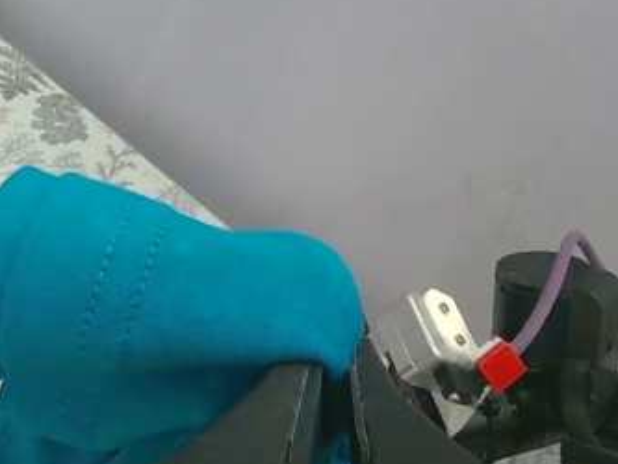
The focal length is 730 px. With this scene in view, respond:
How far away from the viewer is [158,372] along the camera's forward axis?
125mm

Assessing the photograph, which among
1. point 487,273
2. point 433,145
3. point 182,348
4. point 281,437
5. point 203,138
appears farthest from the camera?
point 203,138

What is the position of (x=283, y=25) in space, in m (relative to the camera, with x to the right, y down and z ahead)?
(-0.022, -0.180, 0.645)

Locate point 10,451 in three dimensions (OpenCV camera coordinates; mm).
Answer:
(-57, 42, 138)

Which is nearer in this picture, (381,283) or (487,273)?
(487,273)

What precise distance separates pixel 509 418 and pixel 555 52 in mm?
299

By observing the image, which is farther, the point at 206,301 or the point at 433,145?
the point at 433,145

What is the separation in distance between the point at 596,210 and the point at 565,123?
0.085 m

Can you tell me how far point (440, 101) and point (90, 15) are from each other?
1.150 feet

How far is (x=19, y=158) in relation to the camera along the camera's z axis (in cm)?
65.4

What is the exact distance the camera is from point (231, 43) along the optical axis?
26.55 inches

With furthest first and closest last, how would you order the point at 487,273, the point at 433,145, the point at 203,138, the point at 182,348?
the point at 203,138 > the point at 487,273 > the point at 433,145 > the point at 182,348

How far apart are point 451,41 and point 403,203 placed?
162 mm

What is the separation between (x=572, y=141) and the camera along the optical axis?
1.955 ft

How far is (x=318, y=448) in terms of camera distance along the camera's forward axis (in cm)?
12.0

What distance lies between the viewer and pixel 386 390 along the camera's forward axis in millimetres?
108

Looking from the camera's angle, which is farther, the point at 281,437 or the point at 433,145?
the point at 433,145

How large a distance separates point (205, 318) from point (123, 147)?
0.634m

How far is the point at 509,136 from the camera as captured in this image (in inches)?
24.28

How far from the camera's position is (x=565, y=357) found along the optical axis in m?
0.407

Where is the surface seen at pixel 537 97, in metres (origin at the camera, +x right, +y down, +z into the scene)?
(0.186, -0.109, 0.590)

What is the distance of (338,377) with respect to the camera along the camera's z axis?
0.408 feet

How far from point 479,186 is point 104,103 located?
38.5 centimetres
